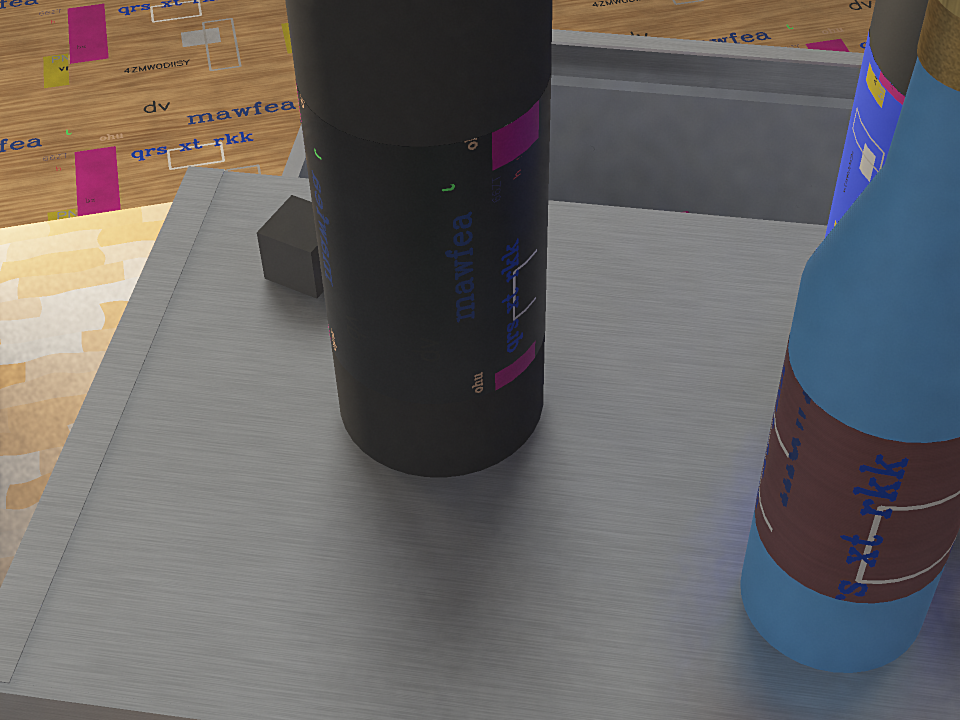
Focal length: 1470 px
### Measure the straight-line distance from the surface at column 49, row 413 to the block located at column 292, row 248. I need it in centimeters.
55.5

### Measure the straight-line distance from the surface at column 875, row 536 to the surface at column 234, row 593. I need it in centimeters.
21.0

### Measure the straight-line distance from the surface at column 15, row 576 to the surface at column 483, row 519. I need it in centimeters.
15.9

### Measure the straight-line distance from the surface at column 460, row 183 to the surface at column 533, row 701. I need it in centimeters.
16.4

